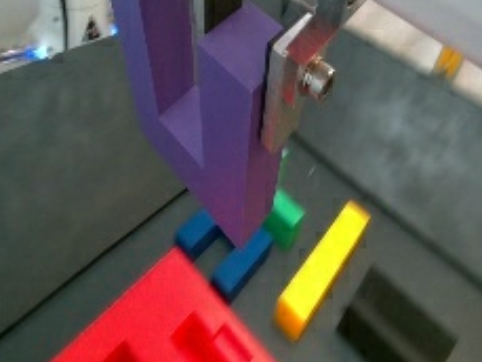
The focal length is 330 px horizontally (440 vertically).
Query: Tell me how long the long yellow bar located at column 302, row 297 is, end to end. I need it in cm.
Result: Somewhere around 20.6cm.
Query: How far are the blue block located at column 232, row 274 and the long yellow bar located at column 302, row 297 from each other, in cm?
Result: Roughly 9.1cm in a straight line.
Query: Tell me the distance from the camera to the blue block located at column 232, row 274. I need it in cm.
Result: That's 43.0cm.
